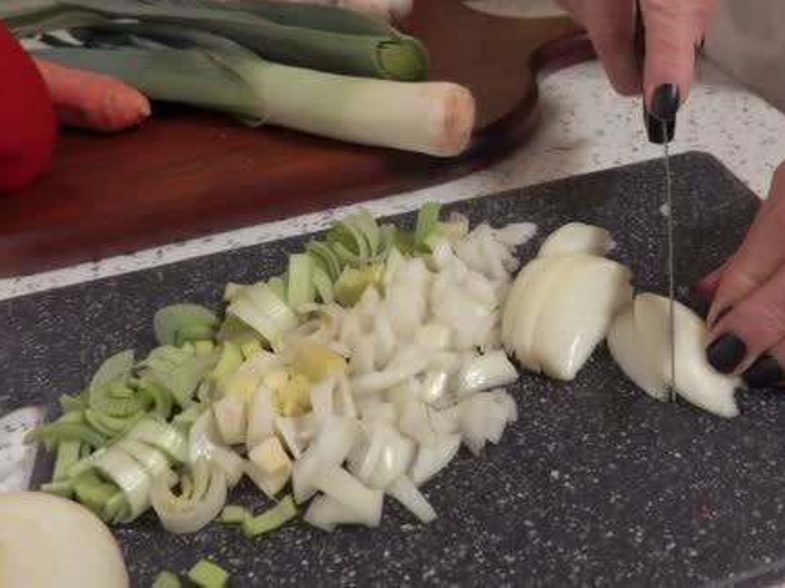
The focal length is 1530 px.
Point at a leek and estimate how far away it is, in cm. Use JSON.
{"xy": [266, 66], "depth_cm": 92.6}
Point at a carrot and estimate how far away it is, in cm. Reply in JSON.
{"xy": [93, 98], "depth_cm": 90.4}
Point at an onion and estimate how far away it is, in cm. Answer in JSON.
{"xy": [687, 356], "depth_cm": 68.9}
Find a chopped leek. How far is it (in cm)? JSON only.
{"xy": [184, 323], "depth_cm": 73.3}
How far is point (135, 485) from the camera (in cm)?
64.8
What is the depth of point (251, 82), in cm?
91.5
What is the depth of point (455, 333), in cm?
71.7
